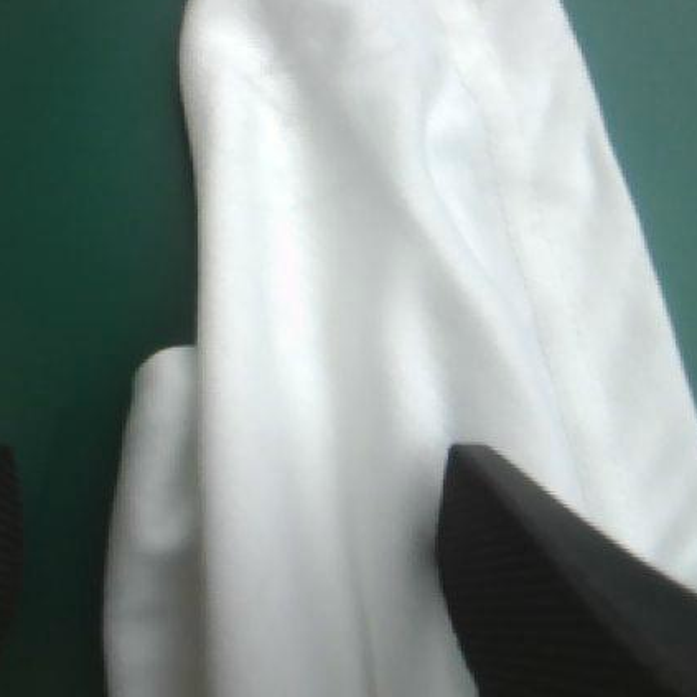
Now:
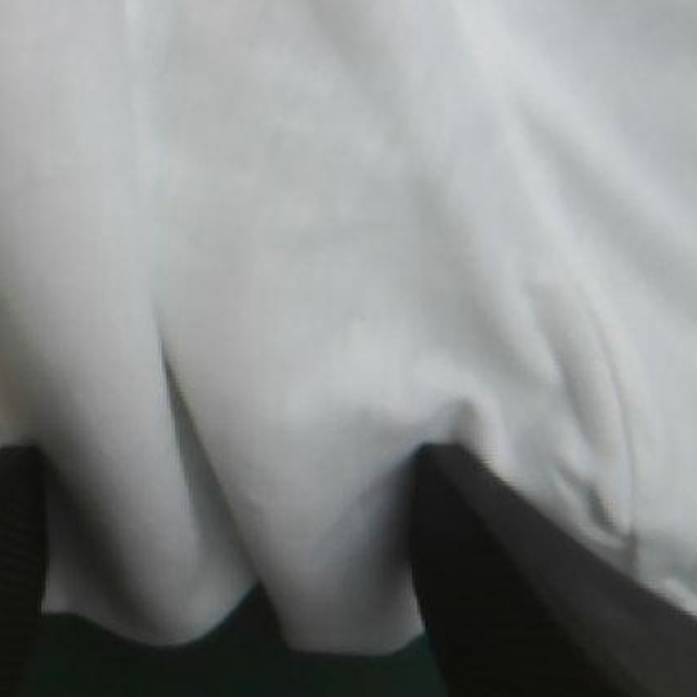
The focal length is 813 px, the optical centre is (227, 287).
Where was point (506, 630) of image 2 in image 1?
on the gripper
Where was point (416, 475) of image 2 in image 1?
on the gripper
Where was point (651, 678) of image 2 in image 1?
on the gripper
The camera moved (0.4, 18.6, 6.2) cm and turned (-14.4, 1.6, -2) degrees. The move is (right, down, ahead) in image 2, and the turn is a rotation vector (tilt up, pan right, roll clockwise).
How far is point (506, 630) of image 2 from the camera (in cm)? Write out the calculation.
Same point in image 1: it moves with the camera, so can't triangulate
Estimated depth ≈ 8.6 cm
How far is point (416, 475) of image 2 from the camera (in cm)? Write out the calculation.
Same point in image 1: it moves with the camera, so can't triangulate
Estimated depth ≈ 11.7 cm
